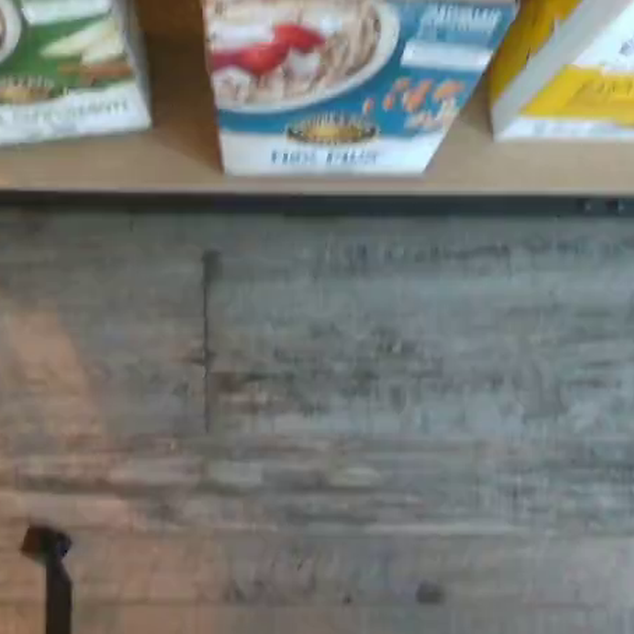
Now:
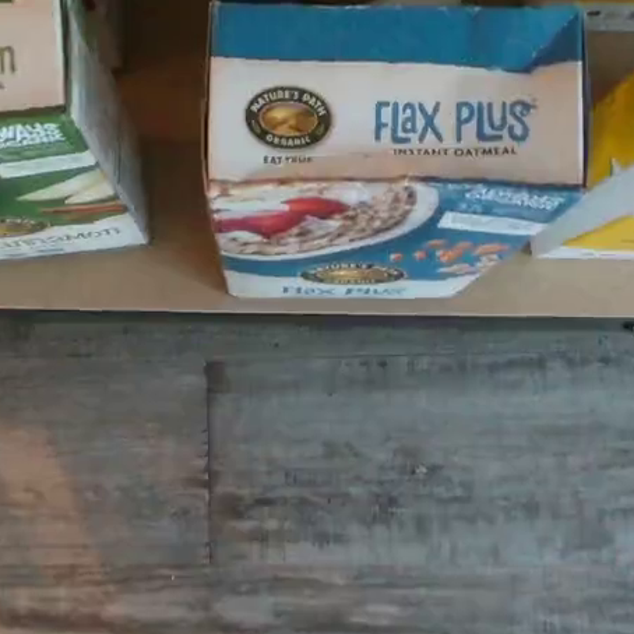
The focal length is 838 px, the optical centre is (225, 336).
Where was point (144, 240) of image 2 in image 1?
[148, 123]
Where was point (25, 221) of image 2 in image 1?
[46, 83]
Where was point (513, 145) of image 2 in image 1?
out of view
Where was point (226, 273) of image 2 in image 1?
[221, 137]
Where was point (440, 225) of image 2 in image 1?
[403, 60]
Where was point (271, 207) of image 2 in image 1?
[259, 34]
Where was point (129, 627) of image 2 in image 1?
[133, 490]
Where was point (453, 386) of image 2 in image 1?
[426, 272]
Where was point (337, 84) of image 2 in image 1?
out of view
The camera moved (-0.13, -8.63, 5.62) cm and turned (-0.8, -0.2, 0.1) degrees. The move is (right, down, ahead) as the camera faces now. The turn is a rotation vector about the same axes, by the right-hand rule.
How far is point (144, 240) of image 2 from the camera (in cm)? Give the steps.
Same point in image 1: (148, 123)
Lens distortion: small
Corrected for the turn = (148, 123) rotated by (0.8, 0.2, -0.1) degrees = (150, 111)
Parallax in y = 111 - 240 = -129 px
Pixels from centre = 111 - 336 = -225 px
Depth = (focal length * move down - pixels from centre * move ahead) / parallax = (838 * (-8.63) - (-225) * 5.62) / (-129) = (-7231.94 - (-1264.5)) / (-129) = -5967.44 / (-129) = 46.3 cm
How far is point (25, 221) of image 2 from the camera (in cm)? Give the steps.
Same point in image 1: (46, 83)
Lens distortion: small
Corrected for the turn = (46, 83) rotated by (0.8, 0.2, -0.1) degrees = (48, 71)
Parallax in y = 71 - 221 = -150 px
Pixels from centre = 71 - 336 = -265 px
Depth = (focal length * move down - pixels from centre * move ahead) / parallax = (838 * (-8.63) - (-265) * 5.62) / (-150) = (-7231.94 - (-1489.3)) / (-150) = -5742.64 / (-150) = 38.3 cm
